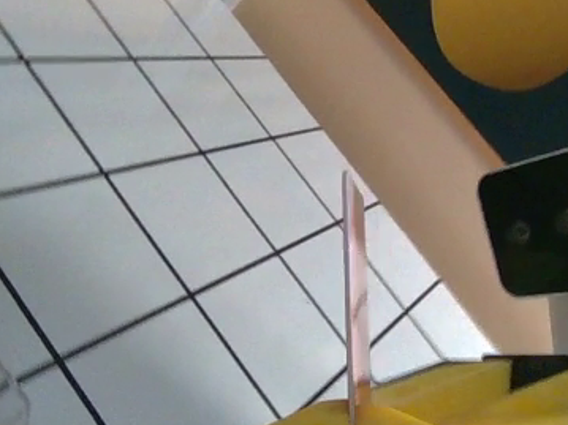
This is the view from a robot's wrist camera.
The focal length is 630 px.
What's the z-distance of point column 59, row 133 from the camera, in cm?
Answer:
41.9 cm
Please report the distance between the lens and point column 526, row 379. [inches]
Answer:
6.3 in
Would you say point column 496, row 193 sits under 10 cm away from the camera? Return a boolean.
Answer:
False
